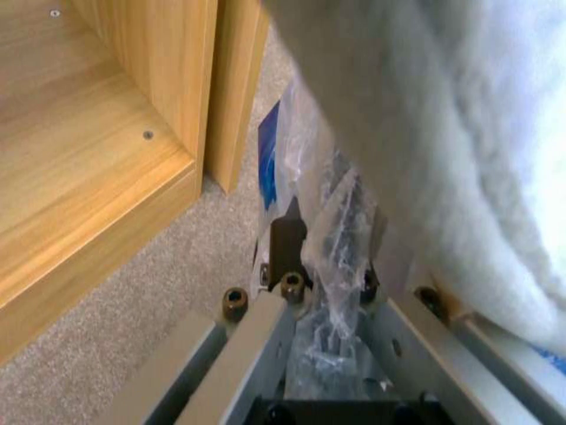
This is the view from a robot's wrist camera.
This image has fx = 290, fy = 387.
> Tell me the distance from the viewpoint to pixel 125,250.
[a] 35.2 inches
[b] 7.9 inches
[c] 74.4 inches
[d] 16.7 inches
d
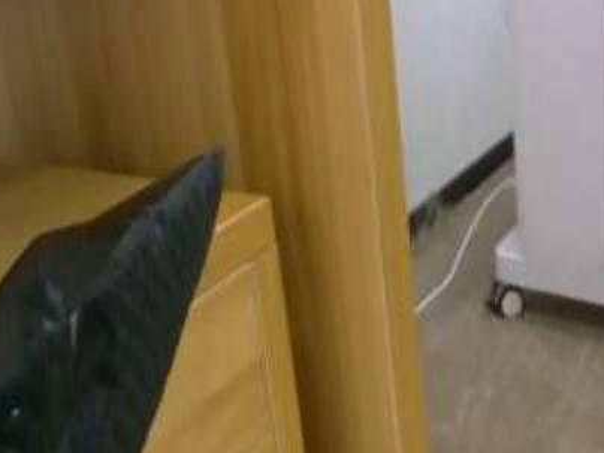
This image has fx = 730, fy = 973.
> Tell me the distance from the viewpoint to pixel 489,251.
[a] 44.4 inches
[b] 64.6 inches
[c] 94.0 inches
b
